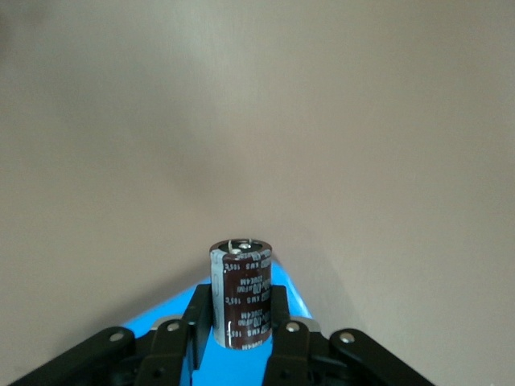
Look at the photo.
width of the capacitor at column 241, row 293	2.7cm
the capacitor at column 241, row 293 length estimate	5.1cm
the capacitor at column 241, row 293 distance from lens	13.9cm
